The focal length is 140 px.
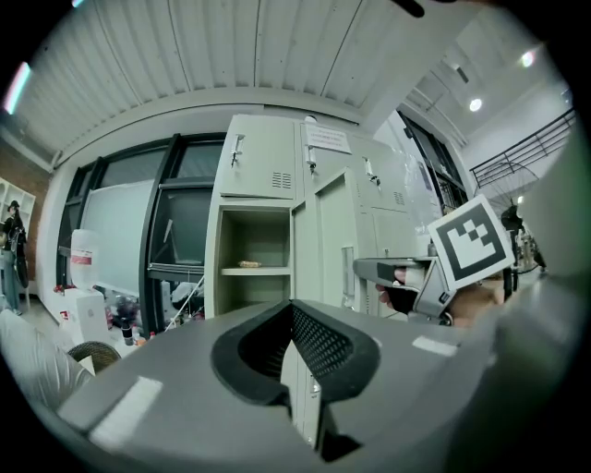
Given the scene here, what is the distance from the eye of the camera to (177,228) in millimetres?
1134

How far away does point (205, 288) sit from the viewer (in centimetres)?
36.9

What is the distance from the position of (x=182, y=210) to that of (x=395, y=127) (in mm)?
3087

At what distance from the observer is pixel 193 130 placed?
1147mm

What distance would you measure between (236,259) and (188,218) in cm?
85.6

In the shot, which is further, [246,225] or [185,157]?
[185,157]

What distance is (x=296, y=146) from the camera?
0.526 metres

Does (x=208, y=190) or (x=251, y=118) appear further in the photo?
(x=208, y=190)

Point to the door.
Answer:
(332, 240)

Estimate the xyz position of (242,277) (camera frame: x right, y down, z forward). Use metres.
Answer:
(-0.306, 0.251, 0.773)

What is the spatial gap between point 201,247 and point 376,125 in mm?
2286

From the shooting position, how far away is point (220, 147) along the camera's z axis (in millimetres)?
1352

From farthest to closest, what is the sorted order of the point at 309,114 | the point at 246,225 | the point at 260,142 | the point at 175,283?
1. the point at 309,114
2. the point at 175,283
3. the point at 246,225
4. the point at 260,142

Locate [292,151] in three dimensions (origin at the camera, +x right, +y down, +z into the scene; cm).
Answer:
(-0.8, -33.9, 51.6)

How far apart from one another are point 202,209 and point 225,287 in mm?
1019

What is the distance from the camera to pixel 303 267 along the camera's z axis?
0.399 meters

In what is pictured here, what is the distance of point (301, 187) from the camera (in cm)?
49.3

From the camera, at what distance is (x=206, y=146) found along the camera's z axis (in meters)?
1.325
